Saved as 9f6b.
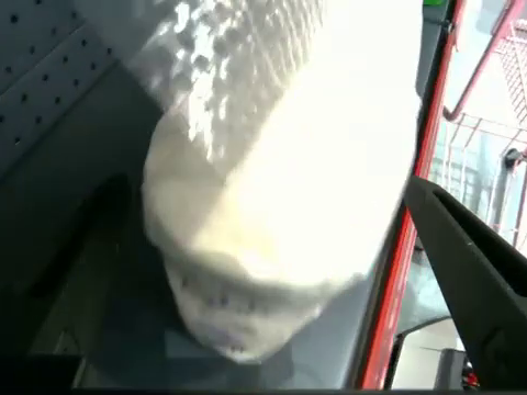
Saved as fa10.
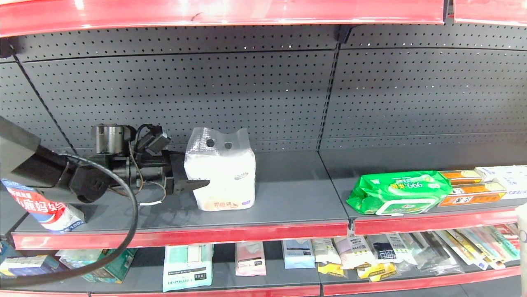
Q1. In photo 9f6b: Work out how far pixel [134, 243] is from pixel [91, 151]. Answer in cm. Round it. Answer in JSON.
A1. {"result_cm": 10}

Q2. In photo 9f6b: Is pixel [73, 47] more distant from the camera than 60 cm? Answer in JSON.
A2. {"result": false}

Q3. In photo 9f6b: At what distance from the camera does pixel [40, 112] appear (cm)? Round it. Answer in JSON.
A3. {"result_cm": 29}

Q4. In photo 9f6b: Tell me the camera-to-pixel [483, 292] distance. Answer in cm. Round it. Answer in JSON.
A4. {"result_cm": 9}

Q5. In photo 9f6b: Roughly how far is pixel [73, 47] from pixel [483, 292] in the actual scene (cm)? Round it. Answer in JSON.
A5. {"result_cm": 34}

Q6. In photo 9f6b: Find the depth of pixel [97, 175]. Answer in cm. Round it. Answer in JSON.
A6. {"result_cm": 29}

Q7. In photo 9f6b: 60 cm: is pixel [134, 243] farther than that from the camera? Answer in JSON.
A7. {"result": false}

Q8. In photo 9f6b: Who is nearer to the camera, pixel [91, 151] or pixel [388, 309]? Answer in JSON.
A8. {"result": "pixel [388, 309]"}

